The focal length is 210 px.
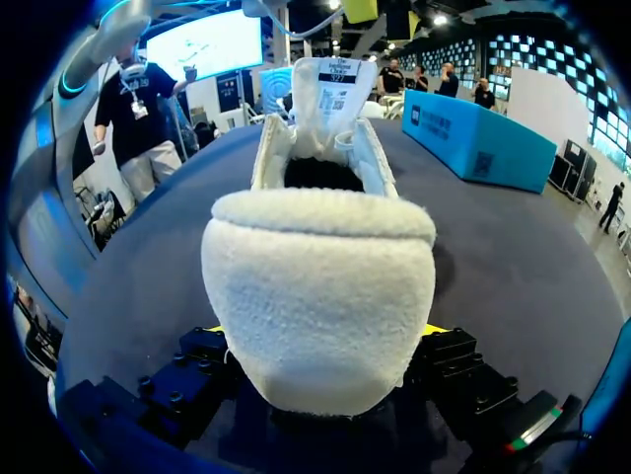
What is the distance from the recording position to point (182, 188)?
319 mm

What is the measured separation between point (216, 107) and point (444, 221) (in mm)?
5082

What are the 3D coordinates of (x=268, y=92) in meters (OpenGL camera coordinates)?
(-0.871, 2.170, -2.335)

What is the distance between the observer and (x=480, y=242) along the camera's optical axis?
19.0 cm

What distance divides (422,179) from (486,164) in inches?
5.52

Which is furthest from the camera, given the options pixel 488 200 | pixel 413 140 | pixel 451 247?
pixel 413 140

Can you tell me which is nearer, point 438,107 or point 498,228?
point 498,228

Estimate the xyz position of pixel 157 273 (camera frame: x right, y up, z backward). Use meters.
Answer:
(-0.188, -0.033, -0.169)

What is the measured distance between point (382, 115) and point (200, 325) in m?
1.730

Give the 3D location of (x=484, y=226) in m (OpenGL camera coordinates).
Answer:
(0.198, 0.020, -0.209)

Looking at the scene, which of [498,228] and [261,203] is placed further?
[498,228]

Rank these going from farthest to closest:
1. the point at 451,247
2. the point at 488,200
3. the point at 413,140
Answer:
the point at 413,140
the point at 488,200
the point at 451,247

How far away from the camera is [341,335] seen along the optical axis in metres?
0.050

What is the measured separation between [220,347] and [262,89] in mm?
3330

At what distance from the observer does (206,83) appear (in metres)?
2.814

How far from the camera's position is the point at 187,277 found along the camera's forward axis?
6.52 inches

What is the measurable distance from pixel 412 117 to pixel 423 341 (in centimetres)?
58.0

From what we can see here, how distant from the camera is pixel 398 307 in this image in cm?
4.9

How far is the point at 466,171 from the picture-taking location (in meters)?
0.292

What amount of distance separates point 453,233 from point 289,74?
315.8cm

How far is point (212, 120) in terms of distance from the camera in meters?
3.123

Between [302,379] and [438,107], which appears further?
[438,107]

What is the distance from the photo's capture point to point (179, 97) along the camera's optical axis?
6.013 feet
